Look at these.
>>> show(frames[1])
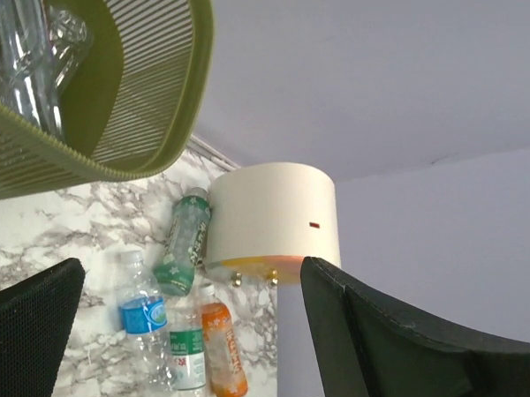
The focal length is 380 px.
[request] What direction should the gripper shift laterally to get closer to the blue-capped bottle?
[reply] Left.
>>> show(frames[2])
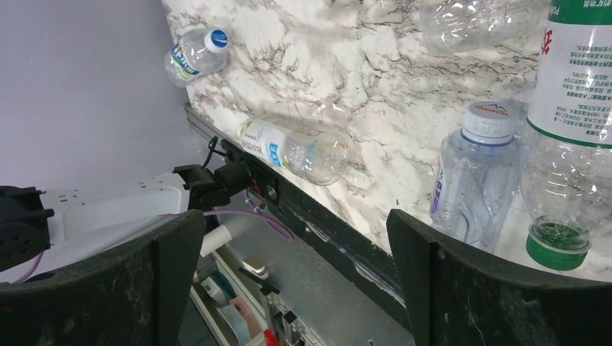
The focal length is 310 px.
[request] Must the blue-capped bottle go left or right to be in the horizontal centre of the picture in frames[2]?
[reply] Right.
